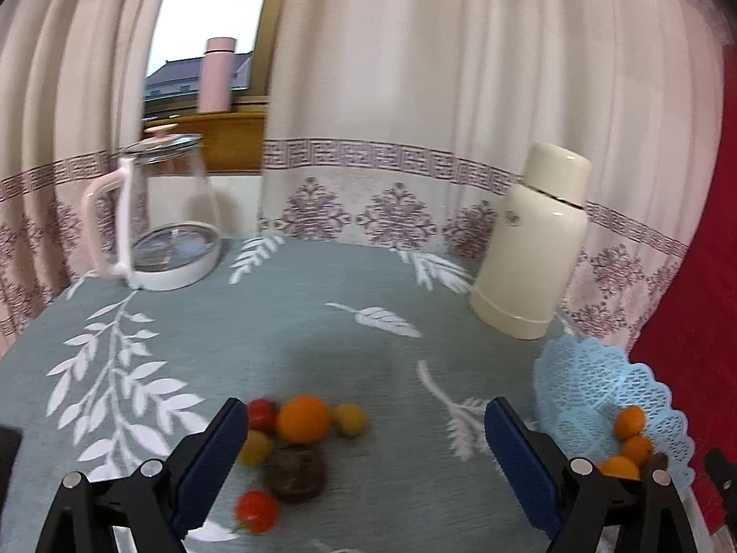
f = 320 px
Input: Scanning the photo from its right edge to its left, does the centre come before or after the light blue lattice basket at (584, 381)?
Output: After.
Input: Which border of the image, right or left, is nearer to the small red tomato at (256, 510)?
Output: Left.
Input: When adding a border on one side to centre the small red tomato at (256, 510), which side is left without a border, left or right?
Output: Right.
